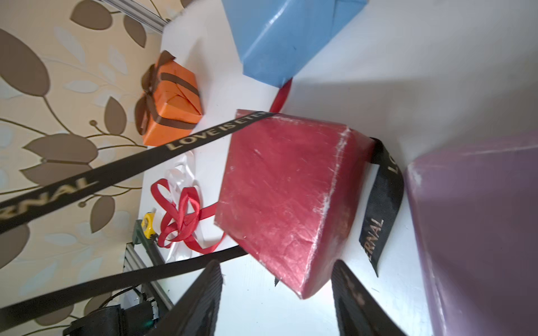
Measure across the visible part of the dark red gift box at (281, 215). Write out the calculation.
True size ≈ 12.6 cm
Endpoints: (267, 269), (308, 119)
Size in pixels = √((308 − 267)² + (269 − 119)²) = 156 px
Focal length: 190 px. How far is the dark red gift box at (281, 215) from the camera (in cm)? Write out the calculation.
Distance from the camera = focal length × true size / size in pixels = 190 × 12.6 / 156 = 15.3 cm
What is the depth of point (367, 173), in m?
0.193
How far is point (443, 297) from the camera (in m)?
0.098
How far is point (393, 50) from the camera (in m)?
0.192
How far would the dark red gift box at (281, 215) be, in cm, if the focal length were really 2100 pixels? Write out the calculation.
Distance from the camera = focal length × true size / size in pixels = 2100 × 12.6 / 156 = 169.6 cm
